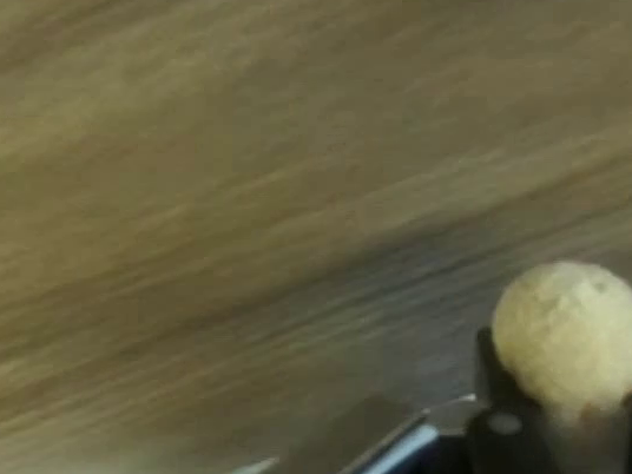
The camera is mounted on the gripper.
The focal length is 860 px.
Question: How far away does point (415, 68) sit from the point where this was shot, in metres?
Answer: Somewhere near 0.187 metres.

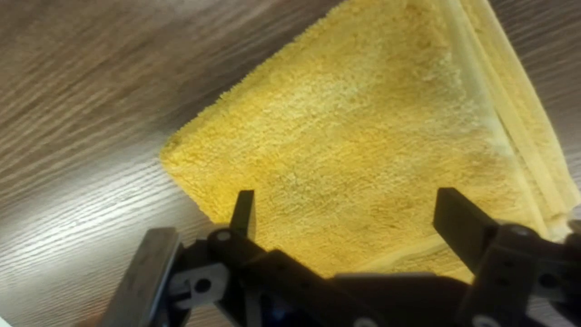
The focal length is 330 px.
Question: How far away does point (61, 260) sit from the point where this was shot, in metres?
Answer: Somewhere near 0.276 metres.

